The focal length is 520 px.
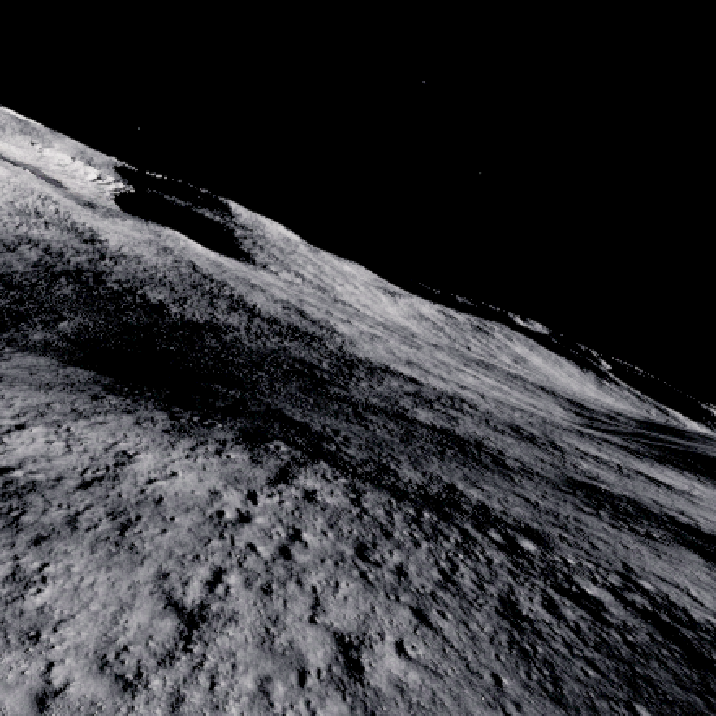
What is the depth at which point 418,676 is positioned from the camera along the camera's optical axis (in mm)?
10730

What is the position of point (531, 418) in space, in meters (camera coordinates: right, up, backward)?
(24.79, -8.54, -71.16)

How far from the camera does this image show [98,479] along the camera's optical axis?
16778 millimetres

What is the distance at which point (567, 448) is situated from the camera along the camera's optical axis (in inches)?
2032

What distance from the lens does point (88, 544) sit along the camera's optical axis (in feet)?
41.1

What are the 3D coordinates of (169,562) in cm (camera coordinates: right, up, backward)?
(-417, -466, -1267)

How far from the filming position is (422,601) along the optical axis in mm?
14017

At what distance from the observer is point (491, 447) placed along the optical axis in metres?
41.3

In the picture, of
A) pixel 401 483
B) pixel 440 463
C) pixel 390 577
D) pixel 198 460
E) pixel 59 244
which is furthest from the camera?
pixel 59 244

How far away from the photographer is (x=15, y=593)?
10119mm

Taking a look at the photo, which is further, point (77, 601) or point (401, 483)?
point (401, 483)

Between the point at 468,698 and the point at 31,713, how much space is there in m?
7.32

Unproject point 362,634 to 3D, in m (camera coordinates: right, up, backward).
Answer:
(0.20, -6.04, -11.75)

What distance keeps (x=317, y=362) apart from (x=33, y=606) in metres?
53.7

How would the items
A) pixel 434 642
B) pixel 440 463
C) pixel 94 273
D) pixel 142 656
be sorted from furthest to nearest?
1. pixel 94 273
2. pixel 440 463
3. pixel 434 642
4. pixel 142 656

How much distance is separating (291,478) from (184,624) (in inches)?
454

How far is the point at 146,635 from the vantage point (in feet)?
32.4

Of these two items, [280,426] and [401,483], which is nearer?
[401,483]

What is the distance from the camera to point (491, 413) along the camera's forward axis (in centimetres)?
6241

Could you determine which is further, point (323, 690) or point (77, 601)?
point (77, 601)

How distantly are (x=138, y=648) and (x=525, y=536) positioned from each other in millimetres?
16583

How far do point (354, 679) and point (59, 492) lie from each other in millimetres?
9557

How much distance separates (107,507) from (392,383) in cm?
4928
